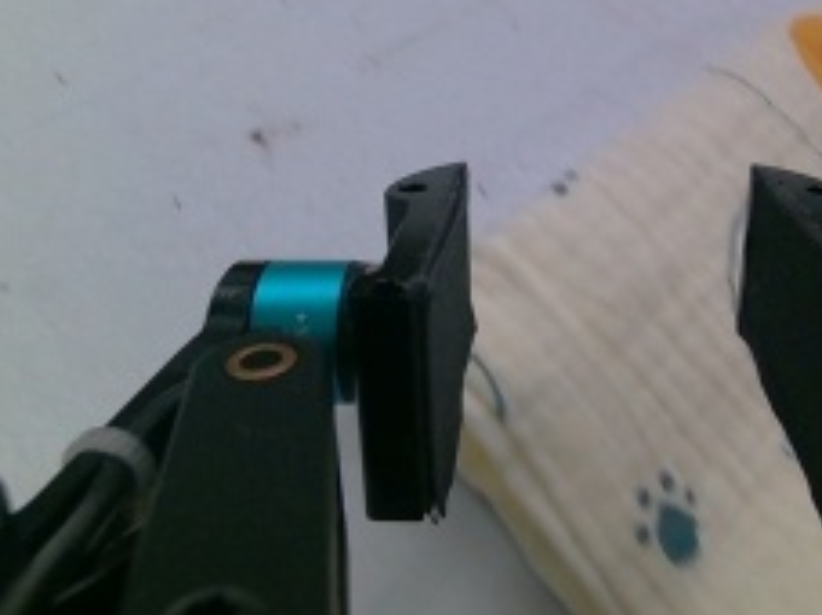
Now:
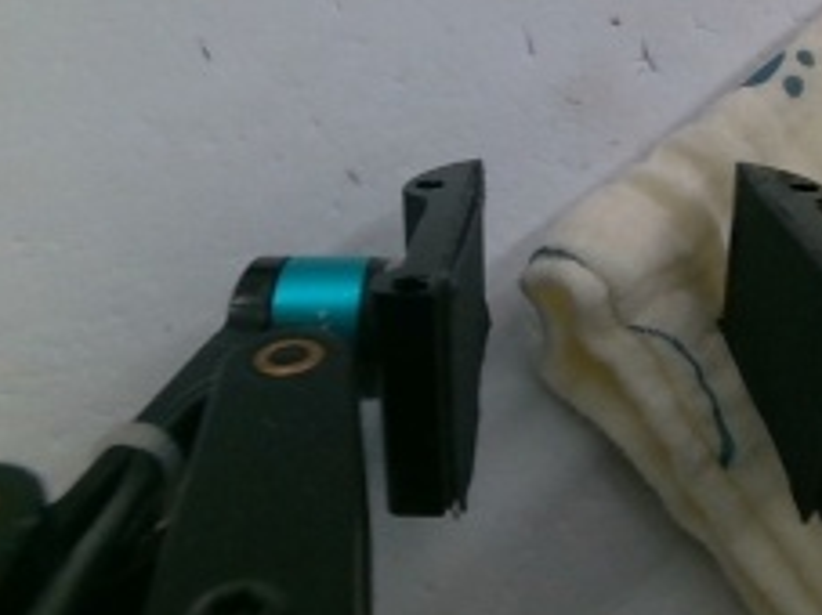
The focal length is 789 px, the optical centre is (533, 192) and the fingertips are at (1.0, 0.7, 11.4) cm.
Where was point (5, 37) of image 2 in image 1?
[46, 201]
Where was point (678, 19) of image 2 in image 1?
[505, 163]
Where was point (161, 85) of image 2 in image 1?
[146, 225]
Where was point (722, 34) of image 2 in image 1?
[534, 170]
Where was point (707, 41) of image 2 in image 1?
[523, 176]
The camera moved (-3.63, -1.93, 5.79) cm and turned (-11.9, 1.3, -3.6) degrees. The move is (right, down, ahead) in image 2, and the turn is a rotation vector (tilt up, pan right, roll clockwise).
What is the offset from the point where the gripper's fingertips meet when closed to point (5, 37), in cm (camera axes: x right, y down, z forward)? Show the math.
Same point in image 1: (46, 201)
Lens distortion: small
With the camera's turn undone = (46, 201) rotated by (11.9, -1.3, 3.6) degrees = (15, 1)
Parallax in y = 1 − 37 = -36 px
Pixels from centre = 1 − 192 = -191 px
Depth = (focal length × move down − pixels from centre × move ahead) ÷ parallax = (789 × (-1.93) − (-191) × 5.79) ÷ (-36) = (-1522.77 − (-1105.89)) ÷ (-36) = -416.88 ÷ (-36) = 11.6 cm
Right of the camera = (x − centre x) × depth ÷ focal length = (5 − 533) × 11.6 ÷ 789 = -7.8 cm
Down from the camera = (y − centre y) × depth ÷ focal length = (37 − 192) × 11.6 ÷ 789 = -2.3 cm
Offset = (right, down, depth) − fingertips = (-7.8, -2.3, 11.6) − (1.0, 0.7, 11.4) = (-8.8, -3.0, 0.2) cm
Between the fingers? no
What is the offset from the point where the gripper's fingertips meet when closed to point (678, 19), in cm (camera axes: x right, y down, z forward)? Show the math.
Same point in image 1: (505, 163)
Lens distortion: small
With the camera's turn undone = (505, 163) rotated by (11.9, -1.3, 3.6) degrees = (493, -7)
Parallax in x = 493 − 678 = -185 px
Pixels from centre = 493 − 533 = -40 px
Depth = (focal length × move right − pixels from centre × move ahead) ÷ parallax = (789 × (-3.63) − (-40) × 5.79) ÷ (-185) = (-2864.07 − (-231.6)) ÷ (-185) = -2632.47 ÷ (-185) = 14.2 cm
Right of the camera = (x − centre x) × depth ÷ focal length = (678 − 533) × 14.2 ÷ 789 = 2.6 cm
Down from the camera = (y − centre y) × depth ÷ focal length = (19 − 192) × 14.2 ÷ 789 = -3.1 cm
Offset = (right, down, depth) − fingertips = (2.6, -3.1, 14.2) − (1.0, 0.7, 11.4) = (1.6, -3.8, 2.8) cm
Between the fingers? no
